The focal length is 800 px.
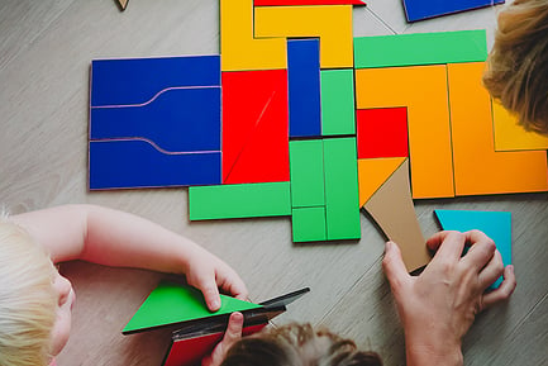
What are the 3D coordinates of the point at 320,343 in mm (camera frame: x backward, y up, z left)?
(-704, -137, -41)

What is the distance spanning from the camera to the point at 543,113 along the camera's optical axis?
70cm

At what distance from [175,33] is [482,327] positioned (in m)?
0.54

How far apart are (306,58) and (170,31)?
19 cm

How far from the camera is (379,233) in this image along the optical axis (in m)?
1.02

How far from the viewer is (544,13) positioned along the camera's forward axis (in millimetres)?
663

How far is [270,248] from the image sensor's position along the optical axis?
1.03 m

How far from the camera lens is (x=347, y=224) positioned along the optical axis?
1013mm

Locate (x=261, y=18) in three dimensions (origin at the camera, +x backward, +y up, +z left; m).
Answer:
(-1.04, 0.22, 0.02)

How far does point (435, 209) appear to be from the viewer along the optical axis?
3.32 feet

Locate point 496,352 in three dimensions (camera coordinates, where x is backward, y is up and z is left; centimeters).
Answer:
(-100, -21, -28)

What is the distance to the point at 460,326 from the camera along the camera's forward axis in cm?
98

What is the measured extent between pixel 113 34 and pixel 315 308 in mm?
442

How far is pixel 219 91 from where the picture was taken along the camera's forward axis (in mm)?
1030

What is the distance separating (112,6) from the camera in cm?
106

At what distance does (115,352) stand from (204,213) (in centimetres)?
20

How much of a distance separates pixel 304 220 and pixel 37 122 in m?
0.37

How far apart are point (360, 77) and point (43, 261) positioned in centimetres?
44
